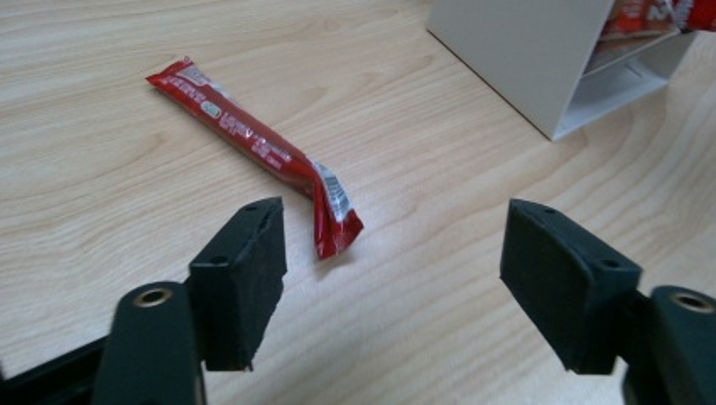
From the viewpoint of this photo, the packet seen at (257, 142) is 17.3 centimetres away.
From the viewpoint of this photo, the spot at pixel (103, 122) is 18.2 centimetres away.
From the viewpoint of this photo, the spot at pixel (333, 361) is 13.5 centimetres away.
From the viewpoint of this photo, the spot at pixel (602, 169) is 21.1 centimetres away.
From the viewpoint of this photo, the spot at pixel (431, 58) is 25.0 centimetres away.
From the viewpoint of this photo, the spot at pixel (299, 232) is 16.3 centimetres away.
